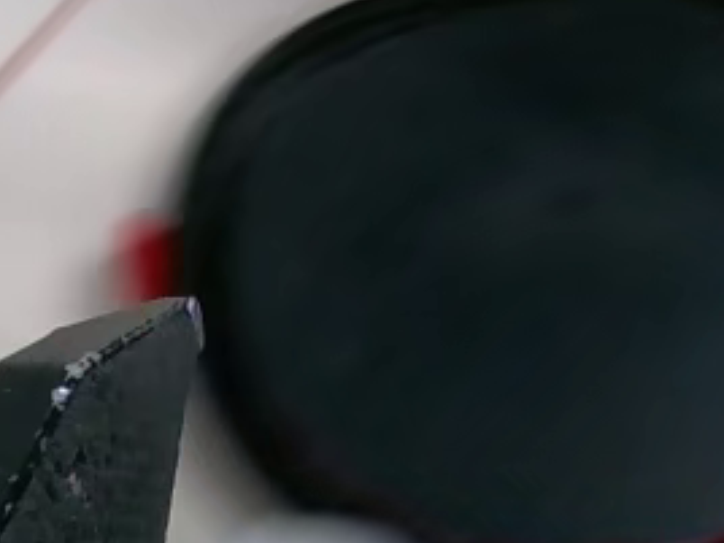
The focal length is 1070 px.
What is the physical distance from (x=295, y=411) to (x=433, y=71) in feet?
0.317

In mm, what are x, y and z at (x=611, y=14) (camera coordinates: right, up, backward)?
(67, 69, -281)

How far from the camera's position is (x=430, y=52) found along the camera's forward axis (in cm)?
27.2

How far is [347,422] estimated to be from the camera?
22.3cm

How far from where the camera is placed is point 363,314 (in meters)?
0.235

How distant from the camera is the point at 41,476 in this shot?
0.070 meters

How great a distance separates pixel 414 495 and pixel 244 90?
0.110m

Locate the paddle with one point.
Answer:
[525, 279]

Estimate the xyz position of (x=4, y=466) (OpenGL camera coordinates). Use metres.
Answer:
(-0.022, -0.012, -0.069)

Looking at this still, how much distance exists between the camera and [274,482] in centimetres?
21.7

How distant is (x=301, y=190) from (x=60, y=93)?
0.237 ft

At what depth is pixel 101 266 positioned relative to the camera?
0.813 feet

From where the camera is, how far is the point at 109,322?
0.093 meters

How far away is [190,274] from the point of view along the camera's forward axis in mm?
240
